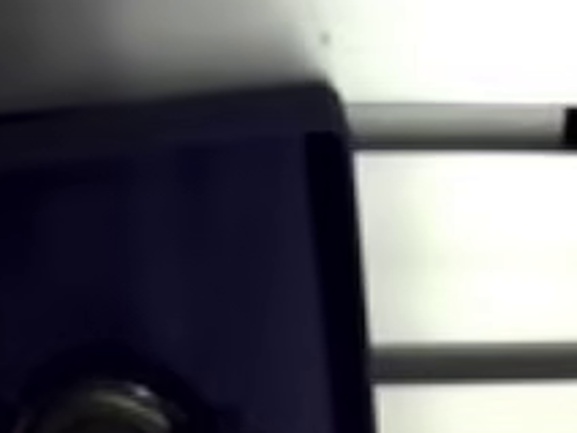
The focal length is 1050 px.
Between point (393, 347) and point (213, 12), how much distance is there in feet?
0.258

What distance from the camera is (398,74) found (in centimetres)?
19.1

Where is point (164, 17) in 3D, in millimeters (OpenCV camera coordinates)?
(-22, -36, 187)

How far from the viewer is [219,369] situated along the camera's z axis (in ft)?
0.676

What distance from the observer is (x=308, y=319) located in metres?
0.201

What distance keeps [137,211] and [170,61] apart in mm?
29

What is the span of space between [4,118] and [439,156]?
3.25 inches

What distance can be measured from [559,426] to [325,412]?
5.3 centimetres

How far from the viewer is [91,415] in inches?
6.55

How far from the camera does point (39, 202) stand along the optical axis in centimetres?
19.6

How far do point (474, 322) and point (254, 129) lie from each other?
0.218ft

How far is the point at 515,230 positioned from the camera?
0.202m

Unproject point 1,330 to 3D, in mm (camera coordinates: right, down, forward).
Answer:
(-58, 22, 204)

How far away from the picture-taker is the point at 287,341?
0.203 meters

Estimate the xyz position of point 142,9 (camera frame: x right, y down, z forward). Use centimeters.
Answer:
(-2.6, -3.8, 18.7)

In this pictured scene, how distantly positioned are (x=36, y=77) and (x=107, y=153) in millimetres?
28

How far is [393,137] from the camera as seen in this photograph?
20.2 centimetres

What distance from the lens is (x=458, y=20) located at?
18.8cm
